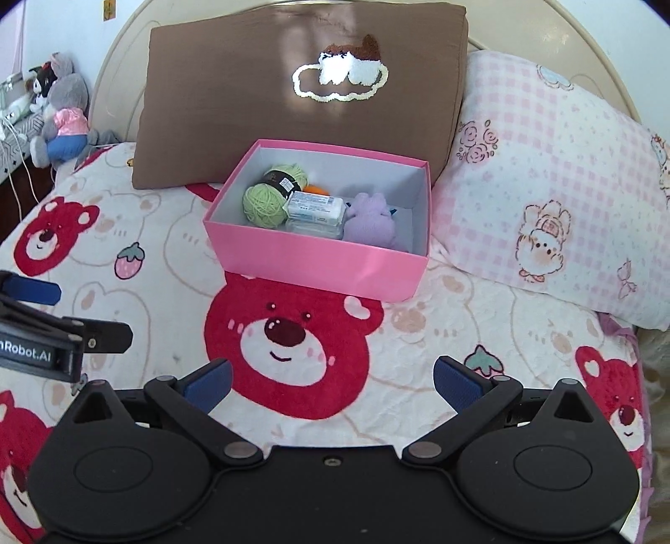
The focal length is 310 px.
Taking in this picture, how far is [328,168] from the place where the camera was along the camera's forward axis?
1.645 feet

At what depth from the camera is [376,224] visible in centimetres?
43.9

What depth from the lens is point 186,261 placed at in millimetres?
466

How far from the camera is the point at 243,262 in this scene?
0.430 m

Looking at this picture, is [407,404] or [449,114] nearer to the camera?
[407,404]

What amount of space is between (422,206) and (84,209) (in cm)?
69.2

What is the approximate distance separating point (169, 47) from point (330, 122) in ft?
1.349

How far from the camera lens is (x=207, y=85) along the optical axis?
1.458 ft

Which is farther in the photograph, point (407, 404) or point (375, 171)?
point (375, 171)

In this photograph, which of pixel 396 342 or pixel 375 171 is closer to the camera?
pixel 396 342

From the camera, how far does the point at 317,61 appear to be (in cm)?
40.1

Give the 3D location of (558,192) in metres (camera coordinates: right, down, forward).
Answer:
(0.366, -0.157, 0.386)

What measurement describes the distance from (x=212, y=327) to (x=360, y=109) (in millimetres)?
389

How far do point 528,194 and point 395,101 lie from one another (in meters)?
0.252

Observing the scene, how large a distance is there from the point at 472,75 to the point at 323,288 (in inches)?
16.57

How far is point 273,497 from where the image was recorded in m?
0.044

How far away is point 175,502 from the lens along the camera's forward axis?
0.039m

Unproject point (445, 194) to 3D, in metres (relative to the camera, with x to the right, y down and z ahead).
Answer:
(0.181, -0.152, 0.457)

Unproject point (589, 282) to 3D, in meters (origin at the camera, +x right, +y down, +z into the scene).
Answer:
(0.456, -0.014, 0.412)

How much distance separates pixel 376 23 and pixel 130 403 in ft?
1.773

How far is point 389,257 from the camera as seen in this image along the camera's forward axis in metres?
0.356
